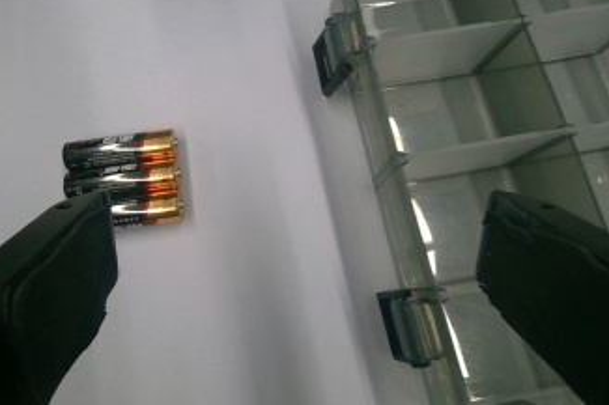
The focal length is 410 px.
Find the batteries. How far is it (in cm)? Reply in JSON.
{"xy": [124, 181], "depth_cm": 17.4}
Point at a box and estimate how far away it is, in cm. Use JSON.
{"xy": [499, 77], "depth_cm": 18.1}
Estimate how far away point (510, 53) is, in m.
0.171
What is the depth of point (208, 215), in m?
0.184
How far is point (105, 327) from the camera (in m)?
0.171
